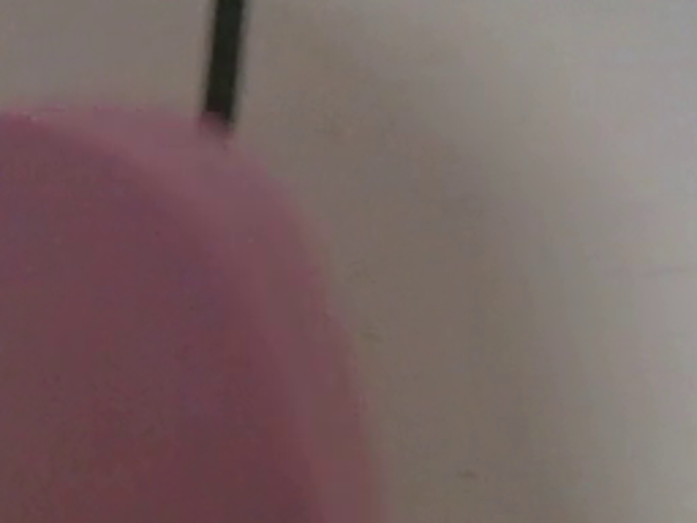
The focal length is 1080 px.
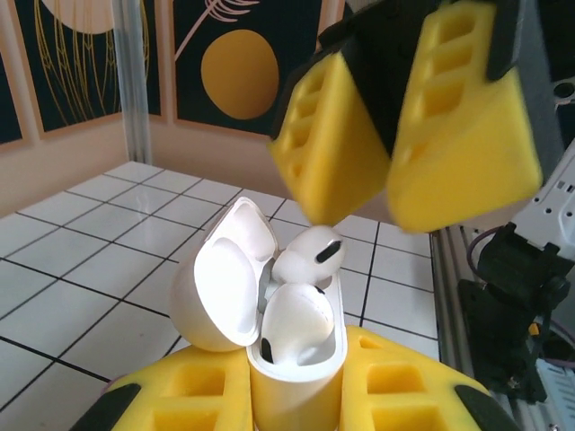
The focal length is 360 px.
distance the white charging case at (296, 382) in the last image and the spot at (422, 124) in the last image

Roughly 2.6 inches.

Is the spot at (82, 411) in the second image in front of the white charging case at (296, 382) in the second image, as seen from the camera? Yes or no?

No.

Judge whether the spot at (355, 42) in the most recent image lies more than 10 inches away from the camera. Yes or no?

No.

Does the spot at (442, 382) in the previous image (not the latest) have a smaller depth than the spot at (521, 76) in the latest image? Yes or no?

No.

